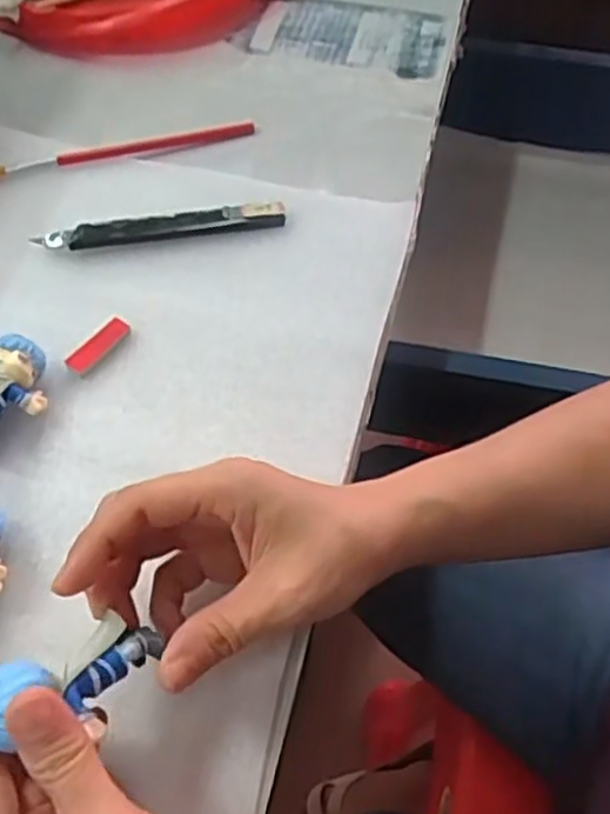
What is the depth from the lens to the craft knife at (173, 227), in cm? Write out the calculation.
Edge pixels: (30, 241), (286, 211)
Actual size across the view ≈ 14.7 cm
Size in the image = √((286 − 30)² + (241 − 211)²) = 258 px
Focal length ≈ 790 px
Depth = focal length × actual size ÷ size in the image = 790 × 14.7 ÷ 258 = 45.0 cm
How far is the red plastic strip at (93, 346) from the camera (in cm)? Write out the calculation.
Edge pixels: (70, 371), (126, 321)
Actual size across the view ≈ 3.8 cm
Size in the image = √((126 − 70)² + (371 − 321)²) = 75 px
Depth = focal length × actual size ÷ size in the image = 790 × 3.8 ÷ 75 = 40.0 cm
